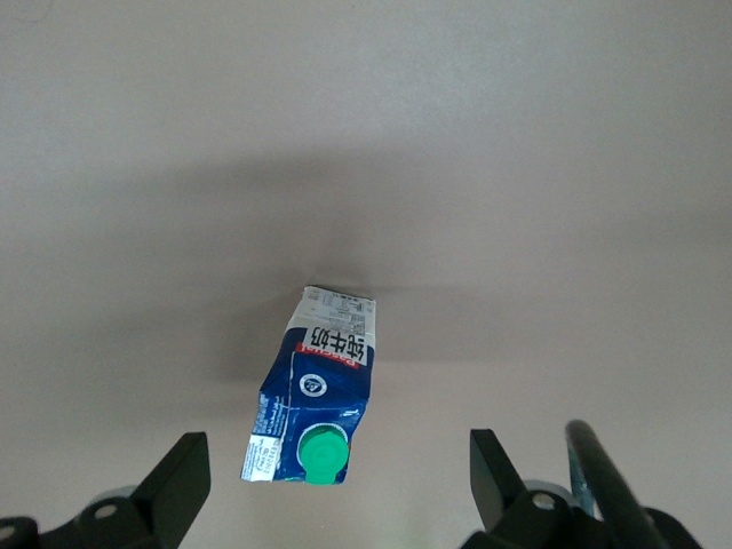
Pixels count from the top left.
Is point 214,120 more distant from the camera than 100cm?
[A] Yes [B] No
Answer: [B]
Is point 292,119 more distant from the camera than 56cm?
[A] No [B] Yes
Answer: [A]
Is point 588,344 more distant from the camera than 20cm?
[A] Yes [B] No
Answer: [A]
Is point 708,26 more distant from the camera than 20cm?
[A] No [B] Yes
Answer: [B]
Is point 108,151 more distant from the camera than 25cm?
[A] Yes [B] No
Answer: [A]
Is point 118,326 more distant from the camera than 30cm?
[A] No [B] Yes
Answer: [B]
